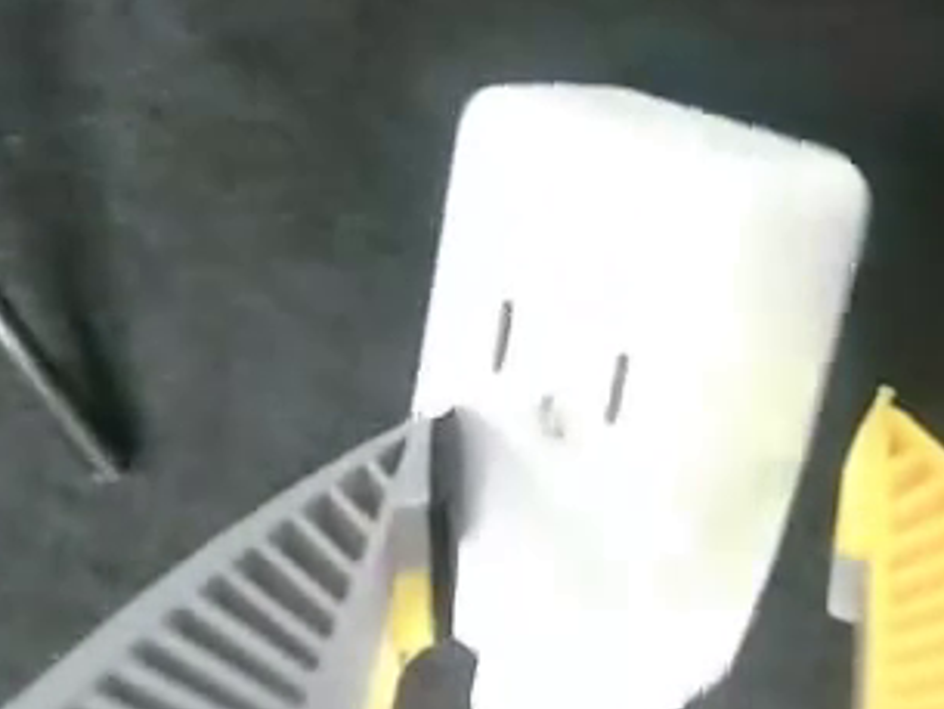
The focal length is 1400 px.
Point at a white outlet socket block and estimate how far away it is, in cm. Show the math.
Position in the image: (648, 261)
Endpoints: (418, 383), (796, 478)
Size in the image = √((796 − 418)² + (478 − 383)²) = 390 px
Actual size ≈ 3.5 cm
Depth = focal length × actual size ÷ size in the image = 1400 × 3.5 ÷ 390 = 12.6 cm
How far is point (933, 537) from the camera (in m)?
0.11
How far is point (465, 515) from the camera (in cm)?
12.7
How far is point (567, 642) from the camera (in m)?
0.13
